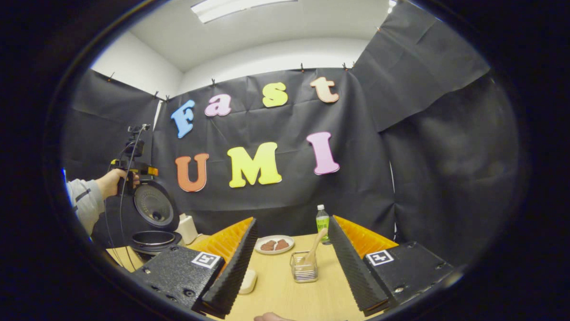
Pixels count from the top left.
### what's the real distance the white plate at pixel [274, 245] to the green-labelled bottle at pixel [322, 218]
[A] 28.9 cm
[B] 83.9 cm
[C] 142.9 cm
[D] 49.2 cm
[A]

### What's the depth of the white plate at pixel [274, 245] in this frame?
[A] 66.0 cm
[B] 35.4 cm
[A]

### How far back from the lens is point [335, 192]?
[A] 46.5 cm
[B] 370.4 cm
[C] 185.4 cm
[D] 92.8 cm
[D]

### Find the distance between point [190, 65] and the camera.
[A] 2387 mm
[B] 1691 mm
[B]

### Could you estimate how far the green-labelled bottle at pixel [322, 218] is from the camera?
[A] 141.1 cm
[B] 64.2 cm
[B]

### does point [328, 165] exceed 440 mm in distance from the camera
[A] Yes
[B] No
[A]

